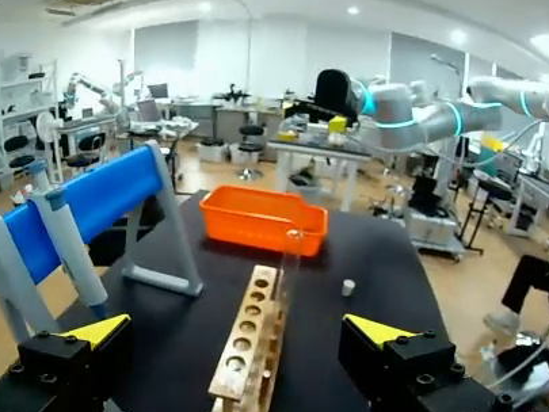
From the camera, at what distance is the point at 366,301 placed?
52.4 cm

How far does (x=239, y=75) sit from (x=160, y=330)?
17.481 ft

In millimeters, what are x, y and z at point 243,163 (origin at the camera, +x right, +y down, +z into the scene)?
(-413, -576, 3845)

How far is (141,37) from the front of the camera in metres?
4.836

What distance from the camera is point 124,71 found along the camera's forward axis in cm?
256.8

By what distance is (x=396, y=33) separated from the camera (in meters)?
4.295

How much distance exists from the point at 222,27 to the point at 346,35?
7.495 feet

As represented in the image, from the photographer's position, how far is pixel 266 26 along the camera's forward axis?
4547mm

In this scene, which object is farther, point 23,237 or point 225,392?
point 225,392

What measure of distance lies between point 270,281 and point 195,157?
12.967 ft

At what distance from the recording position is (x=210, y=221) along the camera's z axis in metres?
0.656

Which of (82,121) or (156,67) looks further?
(156,67)

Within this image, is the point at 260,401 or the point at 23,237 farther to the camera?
the point at 260,401

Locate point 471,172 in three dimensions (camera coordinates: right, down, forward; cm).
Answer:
(180.6, -30.9, 217.0)

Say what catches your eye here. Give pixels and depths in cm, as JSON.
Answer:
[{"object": "rack", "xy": [248, 348], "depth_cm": 31.4}]

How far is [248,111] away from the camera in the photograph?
4184mm

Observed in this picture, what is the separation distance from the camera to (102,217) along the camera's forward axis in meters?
0.281

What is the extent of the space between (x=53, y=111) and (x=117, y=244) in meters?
4.214
